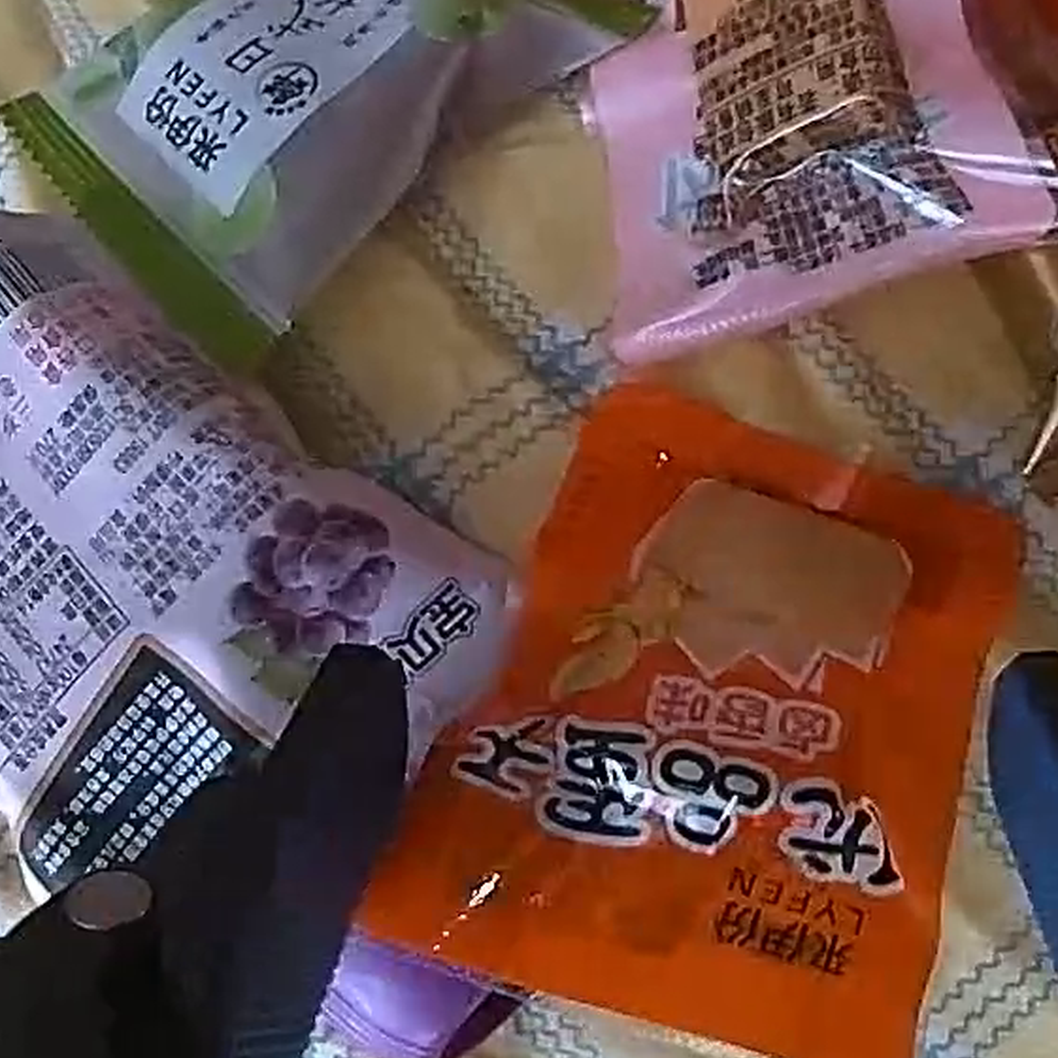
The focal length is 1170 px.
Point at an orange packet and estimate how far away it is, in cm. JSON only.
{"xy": [727, 727], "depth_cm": 12.2}
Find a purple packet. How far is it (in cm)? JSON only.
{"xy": [85, 519], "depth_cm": 12.2}
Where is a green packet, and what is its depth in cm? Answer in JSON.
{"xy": [304, 99], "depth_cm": 14.7}
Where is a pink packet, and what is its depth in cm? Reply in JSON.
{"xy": [817, 99], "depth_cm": 14.7}
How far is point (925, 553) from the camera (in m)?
0.140
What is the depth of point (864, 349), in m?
0.156
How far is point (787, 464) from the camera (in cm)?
14.5
